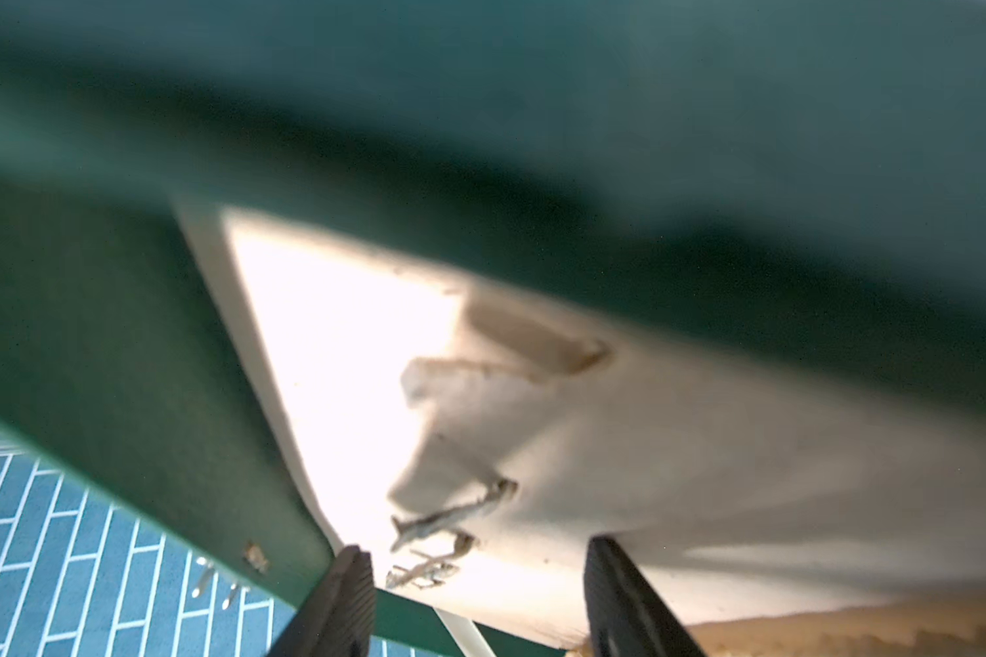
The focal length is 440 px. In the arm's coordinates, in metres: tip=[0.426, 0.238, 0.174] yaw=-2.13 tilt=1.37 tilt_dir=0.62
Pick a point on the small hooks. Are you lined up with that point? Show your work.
Small hooks: at (451, 512)
Where the gripper would land if lowered straight down: (542, 551)
Error right in the image: about -0.001 m
Error up in the image: about 0.010 m
Image right, in the arm's axes = (cos(yaw), sin(yaw)) = (cos(-2.13), sin(-2.13)) = (-0.531, -0.848)
Image up, in the arm's axes = (-sin(yaw), cos(yaw)) = (0.848, -0.531)
Move = error right * image right + error up * image up = -0.001 * (-0.531, -0.848) + 0.010 * (0.848, -0.531) = (0.009, -0.004) m
New position = tip + move = (0.426, 0.238) + (0.009, -0.004) = (0.435, 0.234) m
Distance to move = sqrt(0.009^2 + (-0.004)^2) = 0.010 m
Lined up (within 0.02 m)? 0.010 < 0.02, so yes
